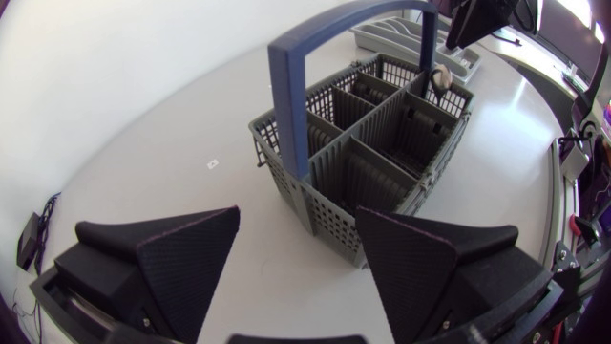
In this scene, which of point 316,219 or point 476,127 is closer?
point 316,219

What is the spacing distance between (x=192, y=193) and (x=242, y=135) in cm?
13.4

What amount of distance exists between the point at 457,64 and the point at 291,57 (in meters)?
0.54

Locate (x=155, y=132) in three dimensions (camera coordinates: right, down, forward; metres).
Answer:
(-0.341, -0.057, 0.441)

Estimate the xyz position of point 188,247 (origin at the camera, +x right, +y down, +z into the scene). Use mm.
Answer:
(-36, 30, 61)

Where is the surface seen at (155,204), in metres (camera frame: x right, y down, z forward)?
(-0.235, 0.082, 0.298)

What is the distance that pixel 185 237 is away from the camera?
6.0 cm

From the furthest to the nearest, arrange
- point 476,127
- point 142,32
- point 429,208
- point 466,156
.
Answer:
point 142,32, point 476,127, point 466,156, point 429,208

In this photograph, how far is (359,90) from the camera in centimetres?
26.5

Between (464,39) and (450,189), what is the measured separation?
20.2cm

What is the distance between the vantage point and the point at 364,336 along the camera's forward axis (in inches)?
5.97

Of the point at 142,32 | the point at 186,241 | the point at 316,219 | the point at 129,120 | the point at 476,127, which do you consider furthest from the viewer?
the point at 129,120

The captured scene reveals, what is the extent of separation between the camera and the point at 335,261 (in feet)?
0.70

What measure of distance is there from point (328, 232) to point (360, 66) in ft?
0.67

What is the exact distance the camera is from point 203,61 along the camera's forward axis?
58.4 cm

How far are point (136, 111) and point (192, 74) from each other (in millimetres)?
208

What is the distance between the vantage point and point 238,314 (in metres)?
0.18

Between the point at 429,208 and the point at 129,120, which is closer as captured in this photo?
the point at 429,208

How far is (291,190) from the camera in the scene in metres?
0.17

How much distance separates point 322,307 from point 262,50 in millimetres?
706

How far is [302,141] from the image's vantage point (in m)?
0.13

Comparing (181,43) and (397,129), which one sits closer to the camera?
(397,129)

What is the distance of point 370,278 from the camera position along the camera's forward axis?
0.19 m
